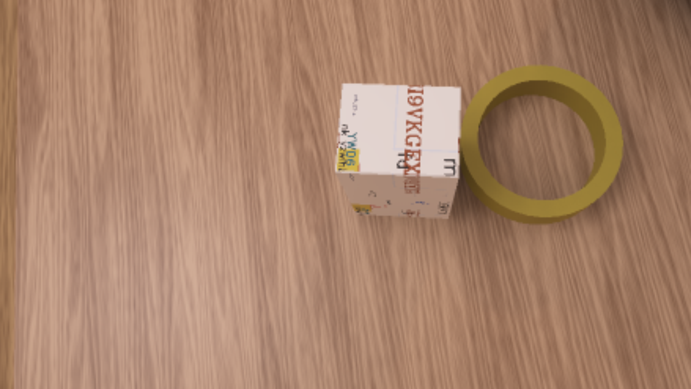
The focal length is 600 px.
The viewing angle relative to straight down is 15°.
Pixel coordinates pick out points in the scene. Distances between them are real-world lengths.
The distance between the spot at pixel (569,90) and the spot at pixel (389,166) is 0.152 m.
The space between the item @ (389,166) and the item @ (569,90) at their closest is 0.005 m.
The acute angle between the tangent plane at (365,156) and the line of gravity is 90°.
